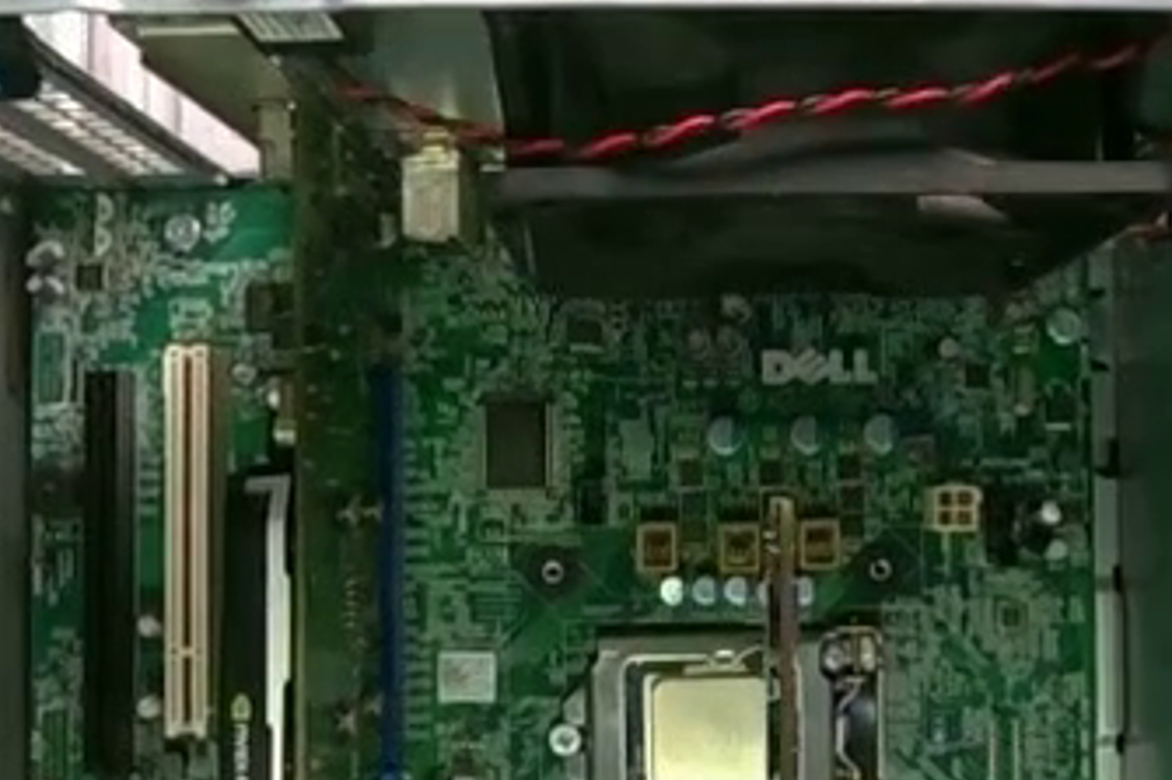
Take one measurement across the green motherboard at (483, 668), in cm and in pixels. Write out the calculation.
Real span ≈ 24.2 cm
Edges: (33, 668), (1089, 668)
Apparent span = 1089 − 33 = 1056 px
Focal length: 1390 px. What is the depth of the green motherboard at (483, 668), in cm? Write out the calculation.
Distance = focal length × real span / apparent span = 1390 × 24.2 / 1056 = 31.9 cm
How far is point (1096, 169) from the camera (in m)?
0.177
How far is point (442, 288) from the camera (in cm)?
31.9
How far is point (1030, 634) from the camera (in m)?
0.320
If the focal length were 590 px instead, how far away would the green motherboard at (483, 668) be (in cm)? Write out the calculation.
Distance = focal length × real span / apparent span = 590 × 24.2 / 1056 = 13.5 cm
